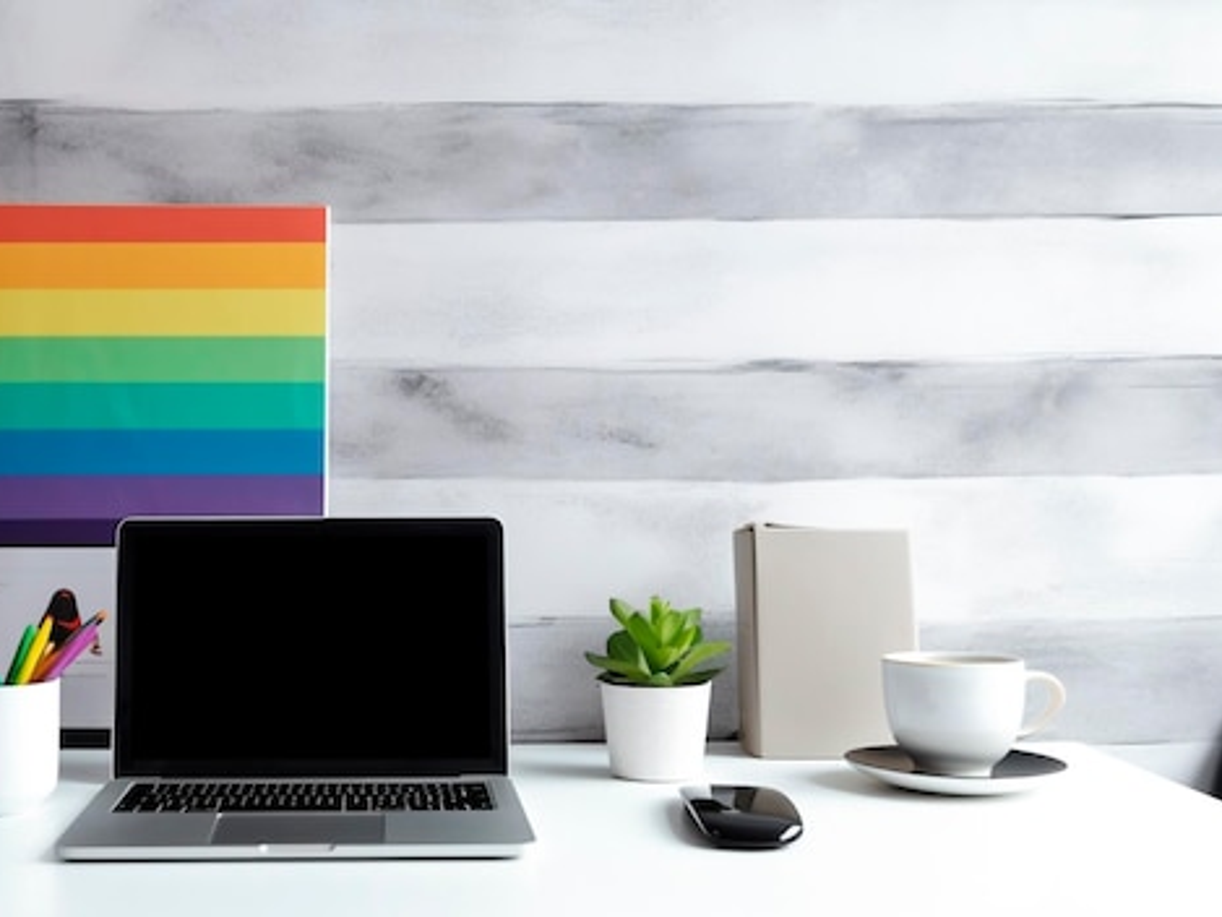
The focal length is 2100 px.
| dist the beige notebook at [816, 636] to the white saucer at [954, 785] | 0.19 m |
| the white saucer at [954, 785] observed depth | 1.55 m |
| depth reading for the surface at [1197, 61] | 1.84 m |
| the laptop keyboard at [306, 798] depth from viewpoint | 1.54 m |
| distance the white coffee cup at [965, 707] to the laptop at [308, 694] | 0.50 m |
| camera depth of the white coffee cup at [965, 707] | 1.57 m |
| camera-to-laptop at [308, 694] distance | 1.63 m |
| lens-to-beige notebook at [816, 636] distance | 1.70 m |
